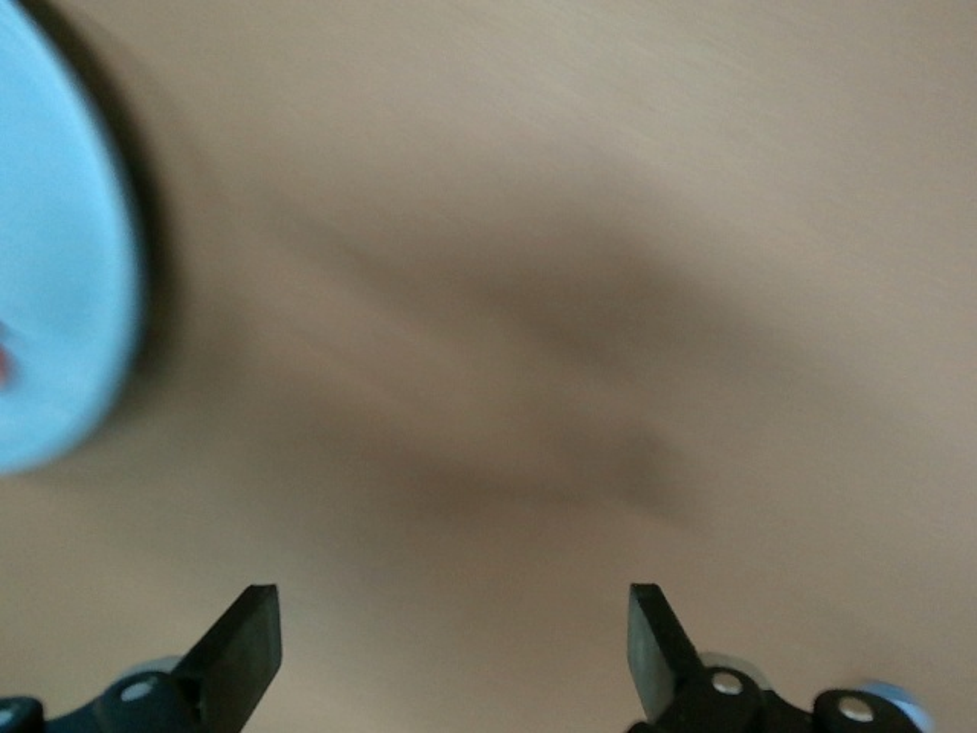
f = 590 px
Q1. Which way, up or down in the wrist camera picture, should the jaws move so they point straight at the blue plate at (69, 229)?
A1. Up.

Q2. What is the remaining forward travel for the fingers to reach the blue plate at (69, 229), in m?
A2. ~0.055 m.

Q3. If I wanted my jaws lined up with the blue plate at (69, 229), how far would I slide sideways, in m?
A3. Left: 0.141 m.

